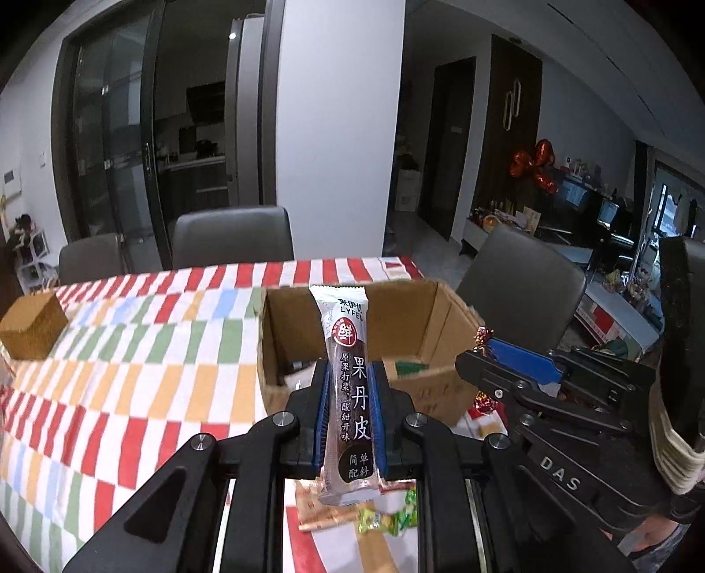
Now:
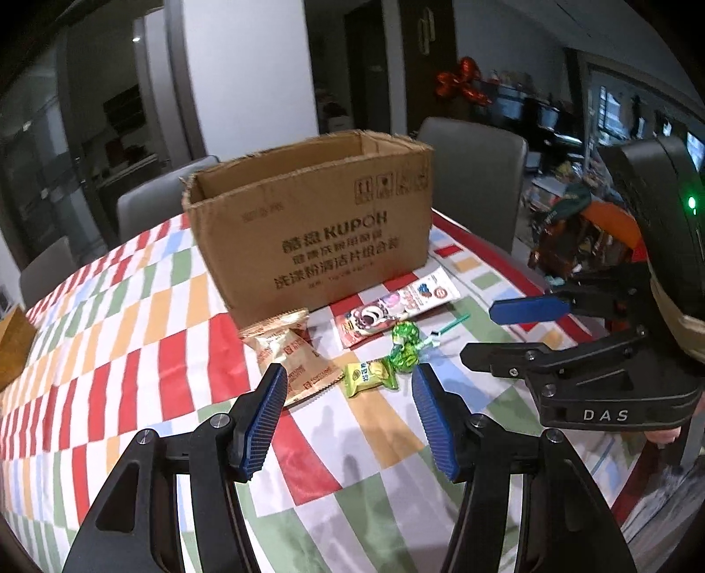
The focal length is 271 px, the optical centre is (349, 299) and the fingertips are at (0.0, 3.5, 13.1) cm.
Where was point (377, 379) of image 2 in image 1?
[384, 528]
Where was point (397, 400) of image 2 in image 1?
[393, 544]
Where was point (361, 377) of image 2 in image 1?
[373, 525]
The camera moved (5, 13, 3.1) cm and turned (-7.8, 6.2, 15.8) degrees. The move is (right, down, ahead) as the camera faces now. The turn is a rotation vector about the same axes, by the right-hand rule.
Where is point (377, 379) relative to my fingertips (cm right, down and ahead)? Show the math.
In image 1: (384, 528)
Lens distortion: too large to triangulate
Estimated depth ≈ 21.1 cm
Right of the camera ≈ 2.3 cm
Down from the camera ≈ 6.4 cm
From the fingertips = (right, down, depth) − fingertips = (2.3, 6.4, 21.1) − (0.0, 3.5, 13.1) = (2.3, 2.9, 8.0) cm
If I closed now, would that point be between the fingertips? no
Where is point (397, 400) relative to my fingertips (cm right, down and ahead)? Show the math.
In image 1: (393, 544)
Lens distortion: too large to triangulate
Estimated depth ≈ 20.9 cm
Right of the camera ≈ 3.9 cm
Down from the camera ≈ 8.3 cm
From the fingertips = (right, down, depth) − fingertips = (3.9, 8.3, 20.9) − (0.0, 3.5, 13.1) = (3.9, 4.8, 7.8) cm
If I closed now, would that point be between the fingertips? no
